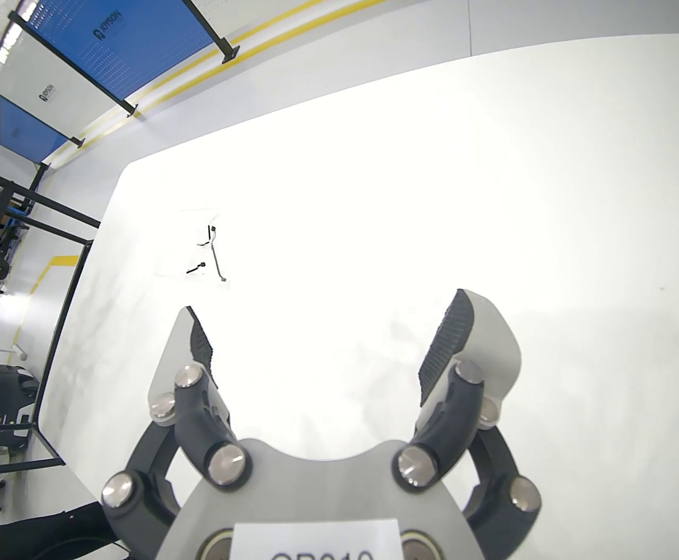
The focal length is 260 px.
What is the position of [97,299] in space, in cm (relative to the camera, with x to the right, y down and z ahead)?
(-42.2, 4.2, 44.3)

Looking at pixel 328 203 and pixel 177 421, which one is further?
pixel 328 203

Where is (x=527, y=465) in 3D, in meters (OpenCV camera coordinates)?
(0.122, 0.118, 0.151)

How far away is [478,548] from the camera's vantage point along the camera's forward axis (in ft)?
0.144

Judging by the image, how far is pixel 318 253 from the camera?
277mm

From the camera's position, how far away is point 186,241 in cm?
38.4

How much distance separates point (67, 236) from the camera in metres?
0.909

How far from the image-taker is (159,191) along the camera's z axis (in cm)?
46.4

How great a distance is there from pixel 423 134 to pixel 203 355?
0.287m

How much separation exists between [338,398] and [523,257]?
0.186m

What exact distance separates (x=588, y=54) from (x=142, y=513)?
43.0cm

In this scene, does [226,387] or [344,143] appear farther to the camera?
[344,143]

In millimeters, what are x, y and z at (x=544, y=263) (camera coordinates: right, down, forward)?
(157, -10, 183)

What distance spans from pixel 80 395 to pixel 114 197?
40.3cm

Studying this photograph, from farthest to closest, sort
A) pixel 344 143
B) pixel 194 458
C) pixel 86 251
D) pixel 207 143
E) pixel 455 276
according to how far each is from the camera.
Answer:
pixel 86 251, pixel 207 143, pixel 344 143, pixel 455 276, pixel 194 458

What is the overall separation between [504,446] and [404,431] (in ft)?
0.424

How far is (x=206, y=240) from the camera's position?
36.4cm

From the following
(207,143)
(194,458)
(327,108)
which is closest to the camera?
(194,458)

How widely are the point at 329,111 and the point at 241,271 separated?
24.8 centimetres

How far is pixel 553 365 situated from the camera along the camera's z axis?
0.162 meters

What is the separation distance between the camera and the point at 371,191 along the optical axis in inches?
10.74

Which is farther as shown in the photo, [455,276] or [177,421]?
[455,276]

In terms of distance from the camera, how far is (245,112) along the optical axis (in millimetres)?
1568
